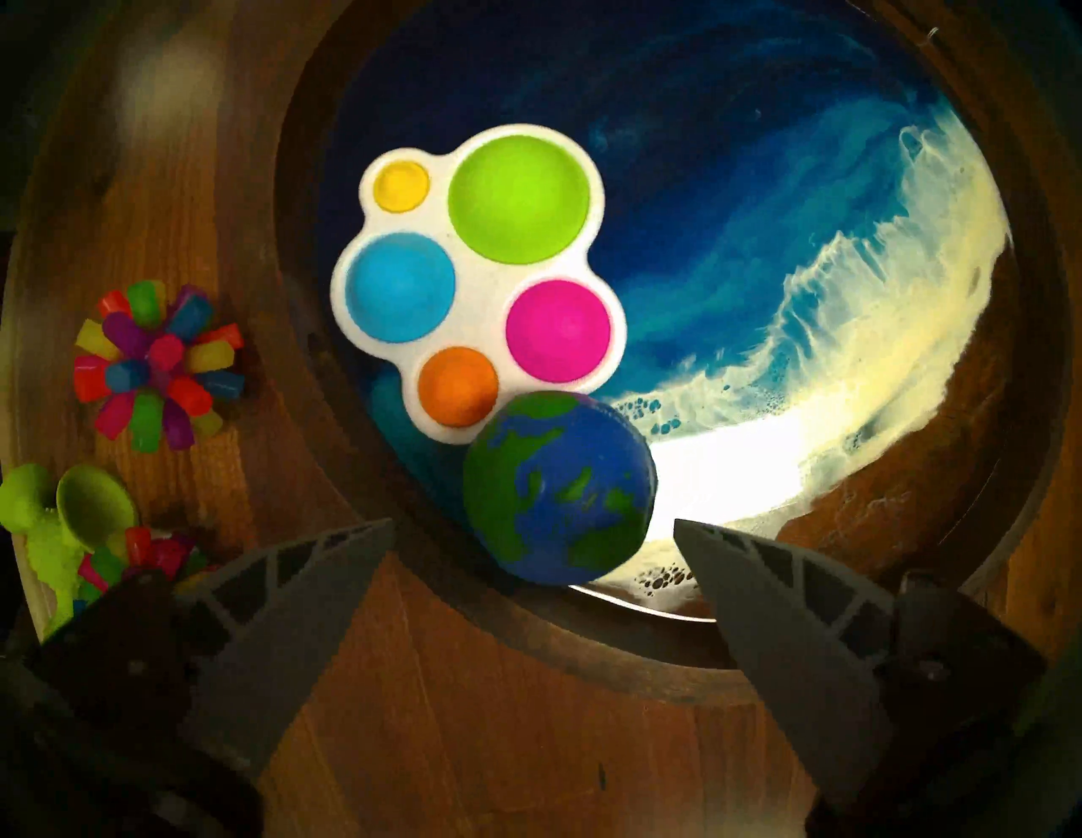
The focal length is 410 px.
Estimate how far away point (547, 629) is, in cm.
13.7
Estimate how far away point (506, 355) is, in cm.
16.8
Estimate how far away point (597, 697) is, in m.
0.183
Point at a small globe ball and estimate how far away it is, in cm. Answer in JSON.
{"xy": [580, 496], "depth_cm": 11.2}
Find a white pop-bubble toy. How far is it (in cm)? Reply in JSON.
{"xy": [463, 280], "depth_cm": 16.9}
